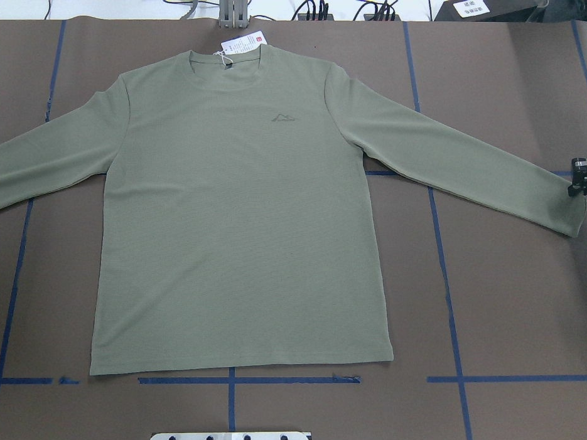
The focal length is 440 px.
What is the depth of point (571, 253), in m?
0.851
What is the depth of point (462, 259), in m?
0.838
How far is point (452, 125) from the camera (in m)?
0.940
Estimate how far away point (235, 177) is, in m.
0.895
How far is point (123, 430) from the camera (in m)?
0.729
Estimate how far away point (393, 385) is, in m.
0.757
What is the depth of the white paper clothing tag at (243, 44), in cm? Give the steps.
True size ≈ 10.3 cm
Edge pixels: (222, 50), (264, 37)
Size in pixels = √((264 − 222)² + (50 − 37)²) = 44 px
Distance = focal length × true size / size in pixels = 440 × 10.3 / 44 = 103.0 cm
